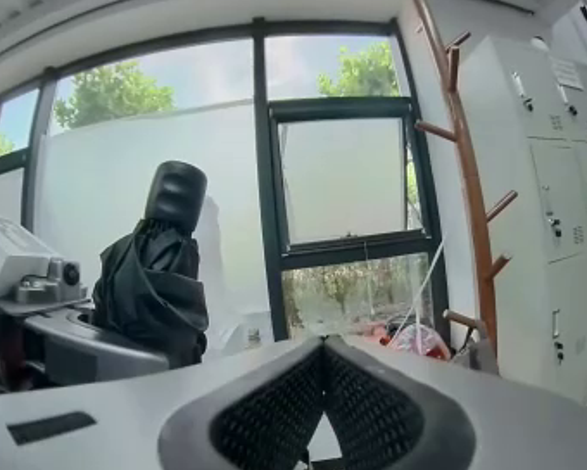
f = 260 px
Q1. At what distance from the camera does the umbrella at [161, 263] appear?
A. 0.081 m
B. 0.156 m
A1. B. 0.156 m

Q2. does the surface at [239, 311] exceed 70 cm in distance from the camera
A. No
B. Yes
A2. B. Yes

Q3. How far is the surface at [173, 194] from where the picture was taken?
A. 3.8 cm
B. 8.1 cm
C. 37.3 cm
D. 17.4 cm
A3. D. 17.4 cm

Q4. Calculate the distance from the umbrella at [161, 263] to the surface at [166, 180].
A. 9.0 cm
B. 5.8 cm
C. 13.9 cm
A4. B. 5.8 cm

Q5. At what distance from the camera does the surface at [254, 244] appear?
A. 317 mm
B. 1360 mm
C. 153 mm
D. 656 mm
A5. B. 1360 mm

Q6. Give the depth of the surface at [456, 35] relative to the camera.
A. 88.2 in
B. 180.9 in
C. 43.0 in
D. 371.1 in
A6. C. 43.0 in

